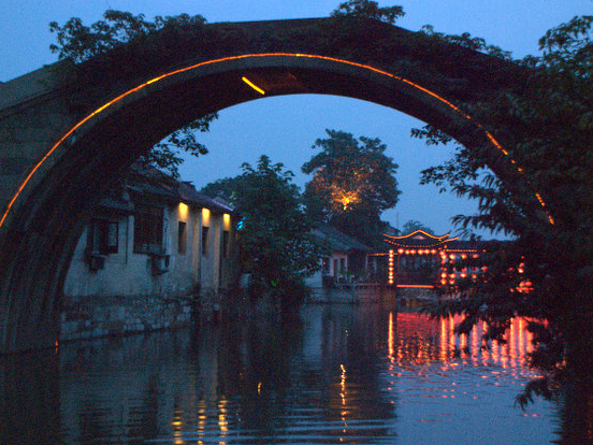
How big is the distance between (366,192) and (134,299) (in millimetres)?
41264

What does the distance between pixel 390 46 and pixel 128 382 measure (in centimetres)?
668

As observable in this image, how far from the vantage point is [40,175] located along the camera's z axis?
42.7 feet

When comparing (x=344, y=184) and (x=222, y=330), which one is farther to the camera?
(x=344, y=184)

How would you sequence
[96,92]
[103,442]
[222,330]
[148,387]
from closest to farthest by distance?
[103,442] → [148,387] → [96,92] → [222,330]

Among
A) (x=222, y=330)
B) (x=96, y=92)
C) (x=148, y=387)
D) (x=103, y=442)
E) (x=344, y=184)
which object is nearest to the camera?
(x=103, y=442)

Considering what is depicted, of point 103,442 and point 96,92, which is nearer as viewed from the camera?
point 103,442

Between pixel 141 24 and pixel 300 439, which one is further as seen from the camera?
pixel 141 24

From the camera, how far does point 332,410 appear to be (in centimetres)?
885

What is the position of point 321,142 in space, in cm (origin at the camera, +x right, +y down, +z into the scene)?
(211, -669, 6177)

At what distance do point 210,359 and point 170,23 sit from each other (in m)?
6.68

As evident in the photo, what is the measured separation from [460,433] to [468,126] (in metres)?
4.95

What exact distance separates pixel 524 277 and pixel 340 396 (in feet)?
15.5

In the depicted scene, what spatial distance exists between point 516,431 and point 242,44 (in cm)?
763

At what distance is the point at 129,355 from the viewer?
624 inches

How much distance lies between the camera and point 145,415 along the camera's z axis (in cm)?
850

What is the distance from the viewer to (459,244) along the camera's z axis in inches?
1854

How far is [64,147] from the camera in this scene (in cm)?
1298

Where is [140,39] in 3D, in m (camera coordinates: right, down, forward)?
(-2.67, -3.13, 12.58)

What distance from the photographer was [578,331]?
549cm

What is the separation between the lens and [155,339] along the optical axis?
20.4 m

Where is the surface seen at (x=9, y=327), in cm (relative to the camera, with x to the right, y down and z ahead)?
(-556, 203, 1416)

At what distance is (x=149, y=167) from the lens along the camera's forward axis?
18.7 m
